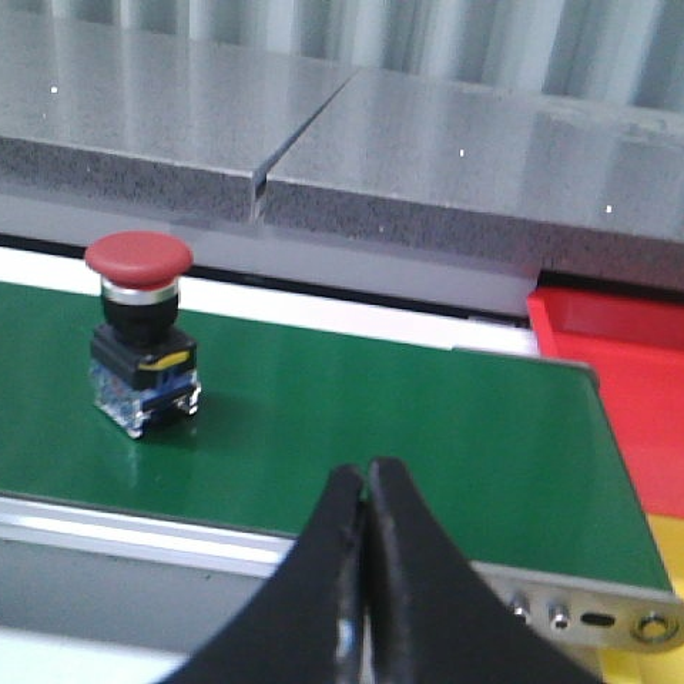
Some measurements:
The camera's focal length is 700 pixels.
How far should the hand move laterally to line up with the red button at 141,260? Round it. 8 cm left
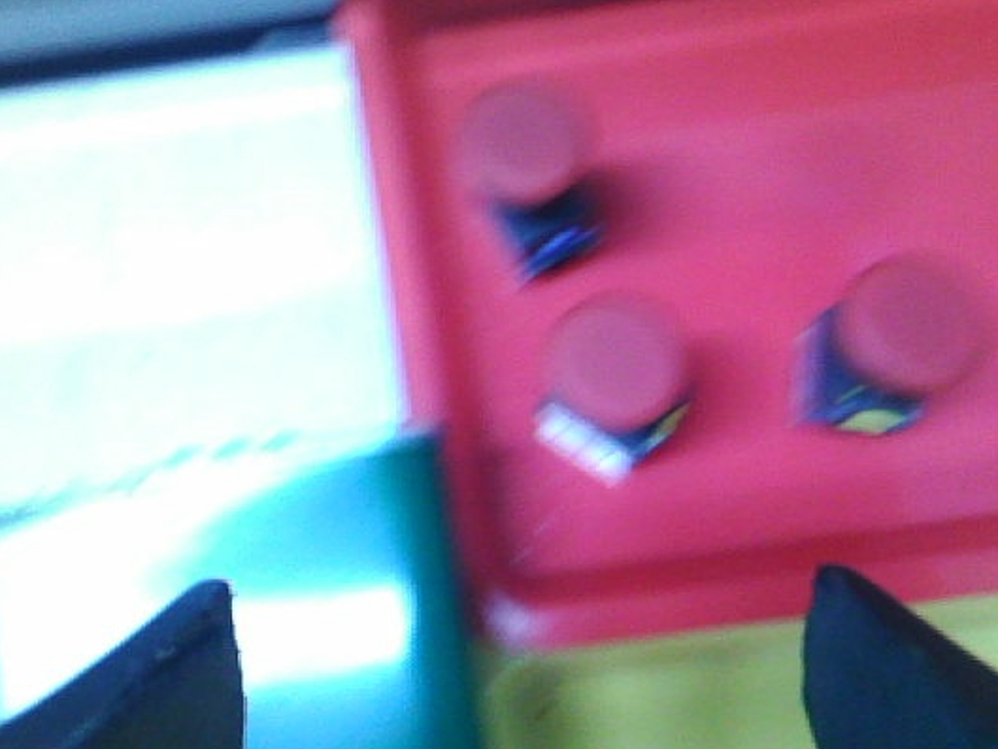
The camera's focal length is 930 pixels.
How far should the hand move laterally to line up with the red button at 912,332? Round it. 10 cm right
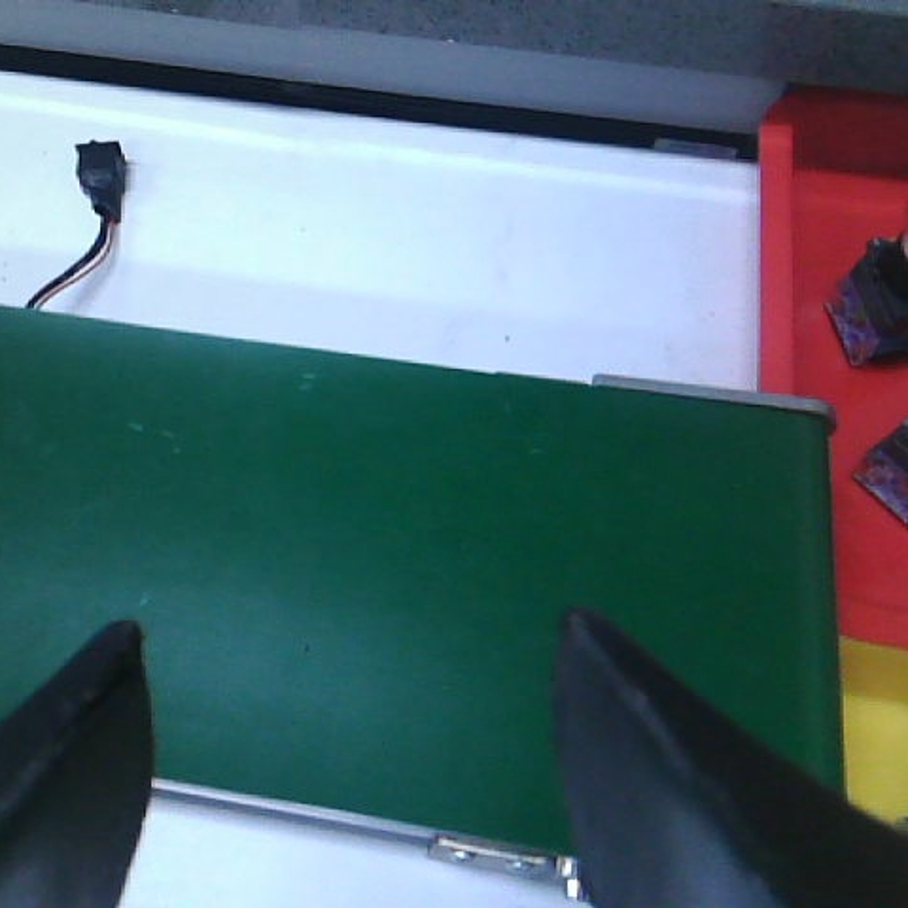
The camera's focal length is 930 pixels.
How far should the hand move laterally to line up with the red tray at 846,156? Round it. 22 cm right
